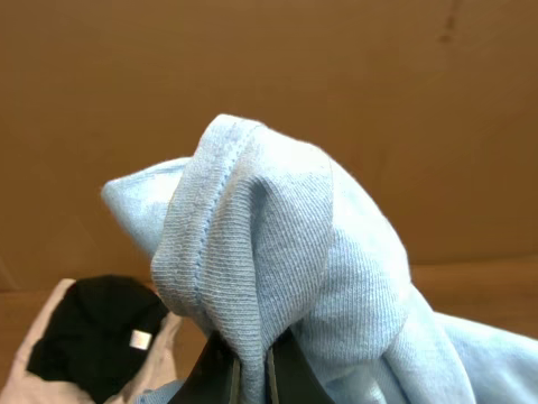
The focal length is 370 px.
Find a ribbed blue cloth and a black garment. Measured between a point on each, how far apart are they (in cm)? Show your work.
Ribbed blue cloth: at (261, 228), depth: about 8.2 cm
Black garment: at (84, 355), depth: about 59.4 cm
Gap in the image plane: about 37.6 cm
Depth gap = 59.4 - 8.2 = 51.2 cm
Total distance = sqrt(gap in the image plane^2 + depth gap^2) = sqrt(37.6^2 + 51.2^2) = 63.5 cm
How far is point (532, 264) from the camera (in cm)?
96.2
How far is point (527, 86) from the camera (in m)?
0.684
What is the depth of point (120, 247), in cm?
78.3
